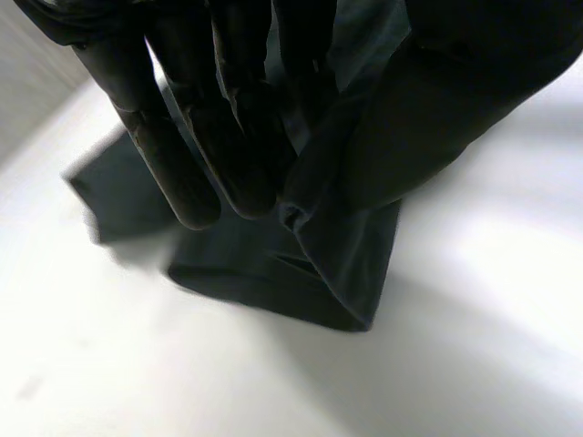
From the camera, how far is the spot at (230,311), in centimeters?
22.9 centimeters
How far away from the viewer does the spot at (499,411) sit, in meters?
0.151 meters
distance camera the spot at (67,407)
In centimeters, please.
24.0 centimeters
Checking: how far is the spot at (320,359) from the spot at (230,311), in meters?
0.069 meters
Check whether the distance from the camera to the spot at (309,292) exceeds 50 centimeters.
no
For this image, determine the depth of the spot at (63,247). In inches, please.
14.7 inches
